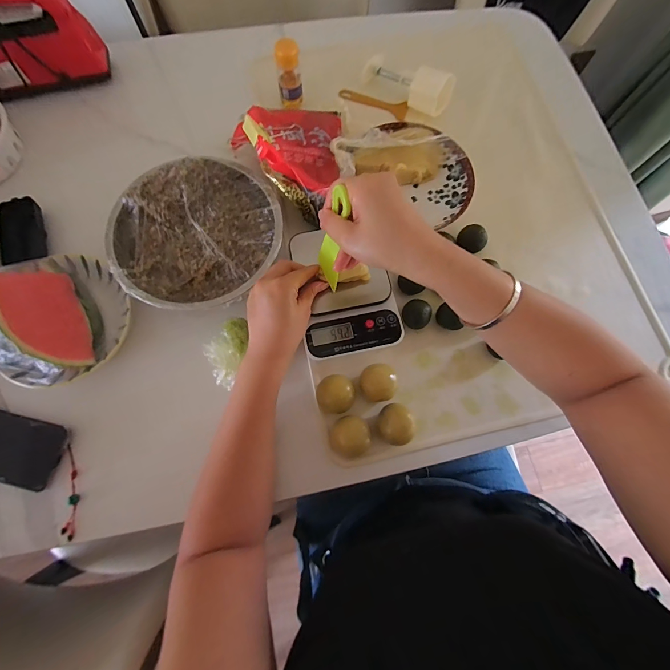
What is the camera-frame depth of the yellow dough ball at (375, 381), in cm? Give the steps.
Edge pixels: (378, 363), (378, 402)
Real size parallel to the image plane ≈ 5.0 cm
Size in the image = 402 − 363 = 39 px
Focal length ≈ 340 px
Depth = focal length × real size / size in the image = 340 × 5.0 / 39 = 43.6 cm
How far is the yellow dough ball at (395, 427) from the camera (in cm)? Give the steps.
Edge pixels: (395, 402), (395, 446)
Real size parallel to the image plane ≈ 5.4 cm
Size in the image = 446 − 402 = 44 px
Depth = focal length × real size / size in the image = 340 × 5.4 / 44 = 41.7 cm
